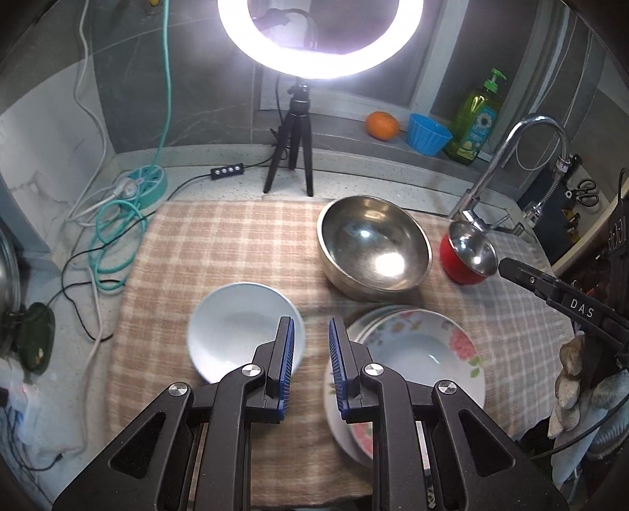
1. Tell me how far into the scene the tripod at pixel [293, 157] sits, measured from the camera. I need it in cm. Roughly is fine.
45
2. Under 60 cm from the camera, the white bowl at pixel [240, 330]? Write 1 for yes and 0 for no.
1
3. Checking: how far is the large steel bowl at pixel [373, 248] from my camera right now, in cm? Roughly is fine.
32
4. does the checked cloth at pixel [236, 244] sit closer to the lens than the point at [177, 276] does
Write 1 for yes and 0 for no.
0
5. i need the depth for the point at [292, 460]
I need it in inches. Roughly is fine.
7
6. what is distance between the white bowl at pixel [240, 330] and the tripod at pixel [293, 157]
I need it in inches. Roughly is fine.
14
